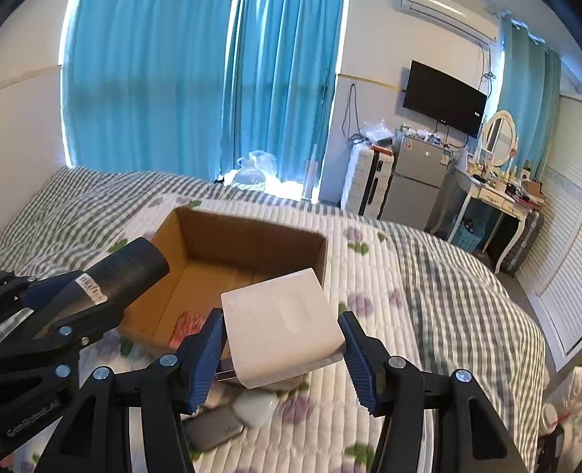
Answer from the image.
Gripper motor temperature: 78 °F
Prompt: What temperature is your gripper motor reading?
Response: 78 °F

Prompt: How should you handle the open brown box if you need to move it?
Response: Grip it gently by a side wall and keep it level so nothing inside falls out.

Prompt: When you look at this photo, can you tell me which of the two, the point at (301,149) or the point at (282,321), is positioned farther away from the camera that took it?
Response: The farther one is the point at (301,149).

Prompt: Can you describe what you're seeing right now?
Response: I see a bed with a patterned cover in a room, with an open brown box and a few small items on it, and black gripper parts in the foreground.

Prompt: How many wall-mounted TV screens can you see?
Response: Just one.

